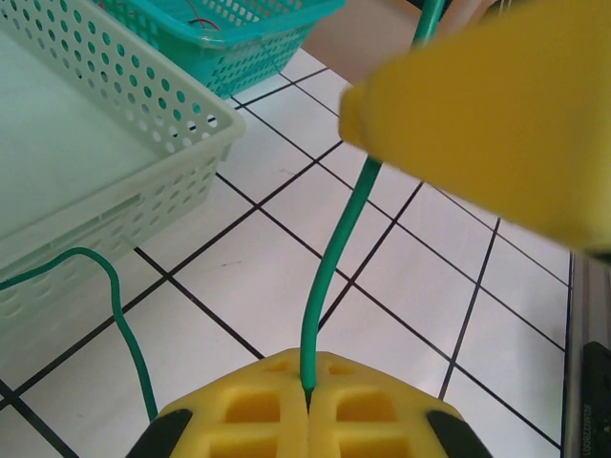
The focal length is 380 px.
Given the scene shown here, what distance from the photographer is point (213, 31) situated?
257mm

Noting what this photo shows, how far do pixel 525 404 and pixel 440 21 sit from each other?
450mm

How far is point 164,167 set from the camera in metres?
0.20

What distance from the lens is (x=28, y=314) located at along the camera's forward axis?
7.83 inches

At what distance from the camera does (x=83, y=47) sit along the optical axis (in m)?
0.29

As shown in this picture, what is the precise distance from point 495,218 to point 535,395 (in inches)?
8.32

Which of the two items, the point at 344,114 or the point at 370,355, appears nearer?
the point at 344,114

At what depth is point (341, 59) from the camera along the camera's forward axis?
0.57m

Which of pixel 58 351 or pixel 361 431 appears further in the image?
pixel 58 351

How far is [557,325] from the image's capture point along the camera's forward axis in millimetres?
368

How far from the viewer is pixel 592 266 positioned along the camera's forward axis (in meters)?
0.46

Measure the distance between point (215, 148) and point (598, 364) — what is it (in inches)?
15.03

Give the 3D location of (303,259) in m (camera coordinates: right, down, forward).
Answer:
(0.000, 0.022, 0.302)

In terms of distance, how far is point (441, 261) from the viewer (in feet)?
1.19

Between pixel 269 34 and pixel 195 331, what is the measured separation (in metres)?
0.23

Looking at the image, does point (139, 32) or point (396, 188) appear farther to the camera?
point (396, 188)

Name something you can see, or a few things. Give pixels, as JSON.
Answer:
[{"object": "thin green cable", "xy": [329, 259]}]

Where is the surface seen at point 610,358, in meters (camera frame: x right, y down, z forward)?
(0.287, 0.119, 0.350)
